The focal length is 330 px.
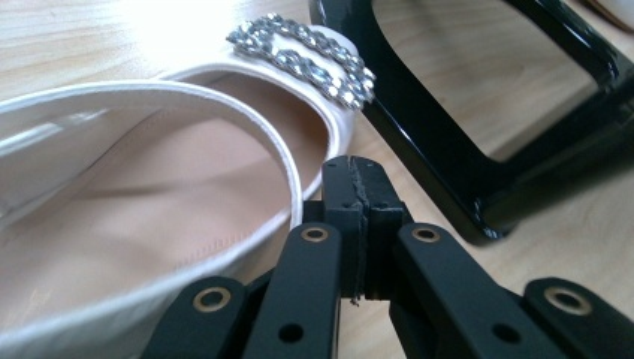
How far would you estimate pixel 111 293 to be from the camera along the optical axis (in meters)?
0.107

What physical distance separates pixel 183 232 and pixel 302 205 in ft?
0.180

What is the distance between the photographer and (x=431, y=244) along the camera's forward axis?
7.1 centimetres

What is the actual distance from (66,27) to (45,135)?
8.6cm

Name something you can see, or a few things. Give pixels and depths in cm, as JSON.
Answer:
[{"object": "white buckled shoe", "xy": [148, 208], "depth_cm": 12.4}, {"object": "rhinestone buckle", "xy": [302, 60], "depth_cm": 14.4}]

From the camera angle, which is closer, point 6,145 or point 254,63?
point 6,145

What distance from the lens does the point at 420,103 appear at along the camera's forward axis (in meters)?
0.177

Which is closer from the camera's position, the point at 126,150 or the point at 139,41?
the point at 126,150

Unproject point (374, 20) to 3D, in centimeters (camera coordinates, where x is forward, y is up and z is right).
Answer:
(20.2, 10.0, 3.6)

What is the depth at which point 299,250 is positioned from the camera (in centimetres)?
6.9

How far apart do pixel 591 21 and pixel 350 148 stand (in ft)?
1.135

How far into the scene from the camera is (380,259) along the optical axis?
0.277ft

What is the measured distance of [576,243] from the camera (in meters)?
0.179

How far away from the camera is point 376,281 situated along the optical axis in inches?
3.37

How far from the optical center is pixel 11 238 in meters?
0.107

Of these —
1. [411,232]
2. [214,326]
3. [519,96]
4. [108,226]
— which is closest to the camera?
[214,326]

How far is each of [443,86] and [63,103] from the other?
0.199 meters

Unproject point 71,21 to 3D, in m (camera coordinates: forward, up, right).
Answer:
(0.152, 0.075, -0.117)
